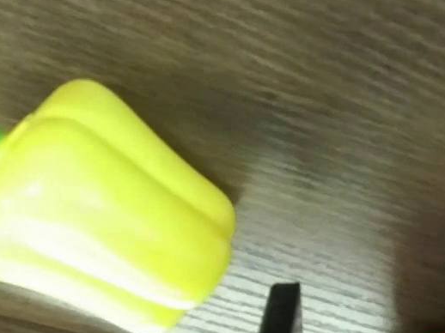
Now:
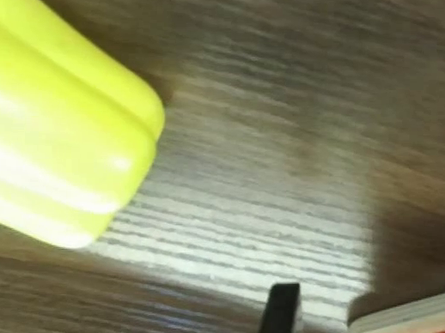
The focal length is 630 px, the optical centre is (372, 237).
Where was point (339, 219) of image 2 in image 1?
[374, 314]
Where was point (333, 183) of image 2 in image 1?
[373, 283]
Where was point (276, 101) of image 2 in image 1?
[331, 212]
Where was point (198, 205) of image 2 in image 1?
[248, 294]
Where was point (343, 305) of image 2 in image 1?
out of view
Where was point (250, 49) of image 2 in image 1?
[314, 168]
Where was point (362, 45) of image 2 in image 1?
[412, 171]
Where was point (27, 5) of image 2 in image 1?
[135, 129]
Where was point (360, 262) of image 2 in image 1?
out of view
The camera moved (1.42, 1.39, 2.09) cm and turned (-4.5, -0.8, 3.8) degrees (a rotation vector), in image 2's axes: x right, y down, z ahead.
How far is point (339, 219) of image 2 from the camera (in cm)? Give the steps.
In image 1: (374, 314)
Lens distortion: small
With the camera's turn undone = (374, 314) rotated by (4.5, 0.8, -3.8) degrees = (386, 264)
Disparity in x = 386 − 339 = 47 px
Pixels from centre = 386 − 372 = 14 px
Depth = (focal length × move right − pixels from centre × move ahead) ÷ disparity = (630 × 1.42 − 14 × 2.09) ÷ 47 = (894.6 − 29.26) ÷ 47 = 865.34 ÷ 47 = 18.4 cm
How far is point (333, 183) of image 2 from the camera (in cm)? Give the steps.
In image 1: (373, 283)
Lens distortion: small
With the camera's turn undone = (373, 283) rotated by (4.5, 0.8, -3.8) degrees = (383, 233)
Disparity in x = 383 − 333 = 50 px
Pixels from centre = 383 − 372 = 11 px
Depth = (focal length × move right − pixels from centre × move ahead) ÷ disparity = (630 × 1.42 − 11 × 2.09) ÷ 50 = (894.6 − 22.99) ÷ 50 = 871.61 ÷ 50 = 17.4 cm
